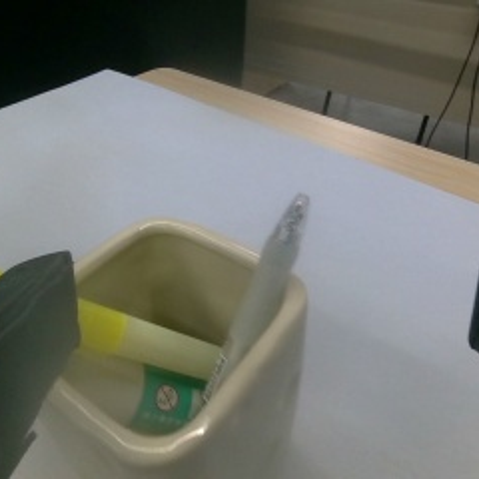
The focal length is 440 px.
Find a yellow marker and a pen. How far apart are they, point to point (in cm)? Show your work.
Yellow marker: pixel (118, 334), depth ≈ 14.0 cm
Pen: pixel (260, 304), depth ≈ 14.5 cm
Difference in the image plane ≈ 4.7 cm
Depth difference = 14.5 - 14.0 = 0.5 cm
Distance = sqrt(difference in the image plane^2 + depth difference^2) = sqrt(4.7^2 + 0.5^2) = 4.7 cm
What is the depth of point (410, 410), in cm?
22.4
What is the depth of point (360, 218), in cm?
34.5
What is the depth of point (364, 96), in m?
1.480
